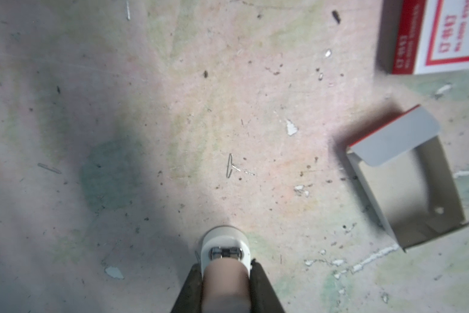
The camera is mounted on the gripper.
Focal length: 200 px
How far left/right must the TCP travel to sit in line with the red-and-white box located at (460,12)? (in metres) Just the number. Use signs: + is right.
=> 0.077
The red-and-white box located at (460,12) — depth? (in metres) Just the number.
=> 0.066
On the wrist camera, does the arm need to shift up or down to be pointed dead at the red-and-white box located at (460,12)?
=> up
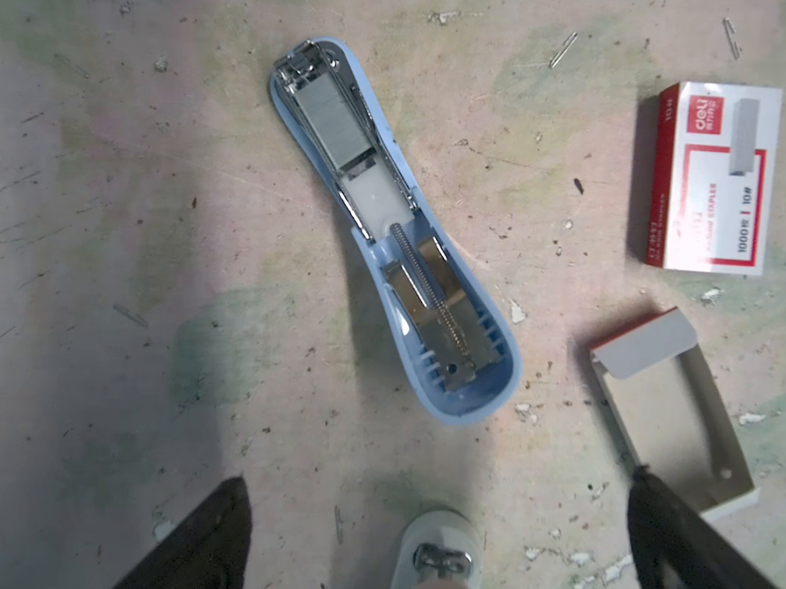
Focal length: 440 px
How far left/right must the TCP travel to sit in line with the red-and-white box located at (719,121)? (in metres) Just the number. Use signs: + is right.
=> 0.084
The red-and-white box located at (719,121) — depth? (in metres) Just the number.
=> 0.127
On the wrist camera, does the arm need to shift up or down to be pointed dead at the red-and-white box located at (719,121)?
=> up
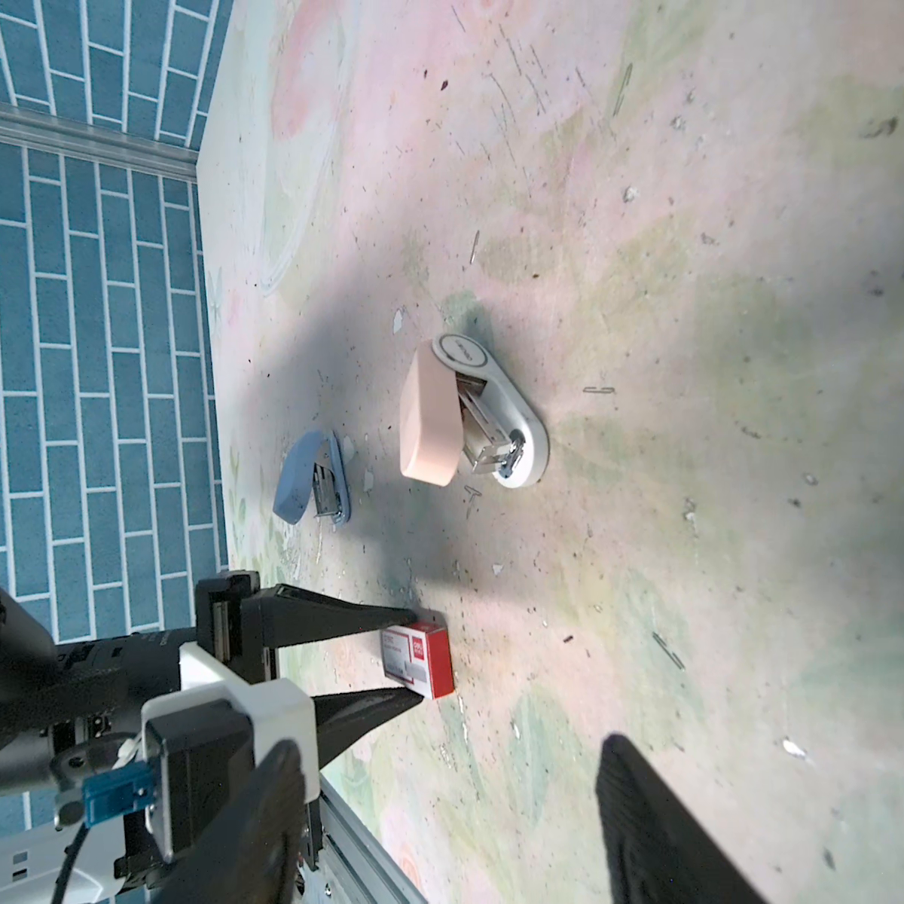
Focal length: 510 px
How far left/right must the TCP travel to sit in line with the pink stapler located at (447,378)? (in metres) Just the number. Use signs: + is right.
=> 0.005
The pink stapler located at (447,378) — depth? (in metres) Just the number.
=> 0.192
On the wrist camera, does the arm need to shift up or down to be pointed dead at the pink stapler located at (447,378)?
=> up
